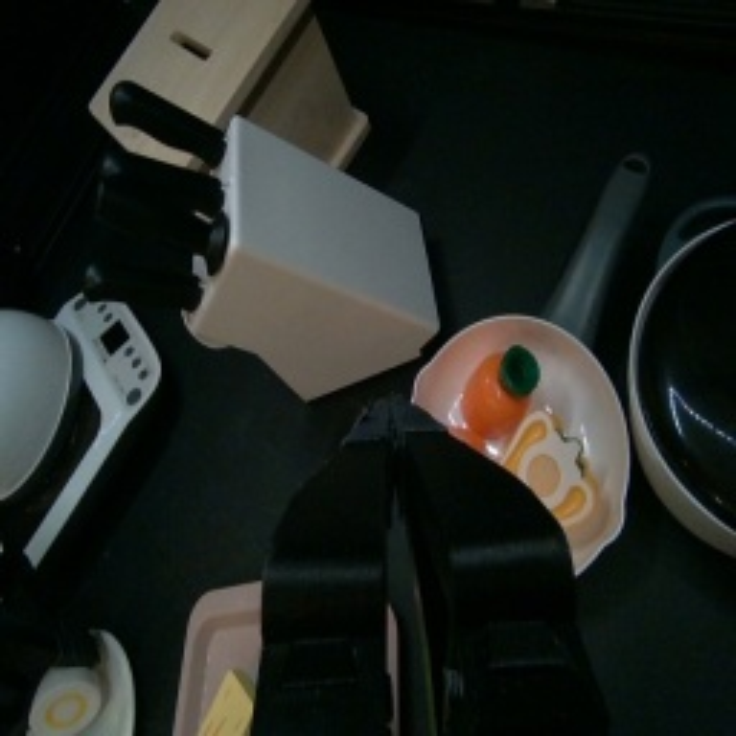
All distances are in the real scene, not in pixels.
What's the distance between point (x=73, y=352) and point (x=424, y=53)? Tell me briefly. They're about 0.385 m apart.
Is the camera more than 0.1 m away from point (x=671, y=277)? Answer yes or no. Yes
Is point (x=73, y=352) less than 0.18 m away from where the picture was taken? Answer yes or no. No
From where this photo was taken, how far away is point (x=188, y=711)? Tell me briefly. I'd say 0.291 m.
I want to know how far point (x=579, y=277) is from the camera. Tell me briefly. Roughly 0.255 m.
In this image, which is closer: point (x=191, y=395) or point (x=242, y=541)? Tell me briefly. It looks like point (x=242, y=541) is nearer.
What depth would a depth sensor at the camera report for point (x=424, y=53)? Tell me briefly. About 0.408 m.
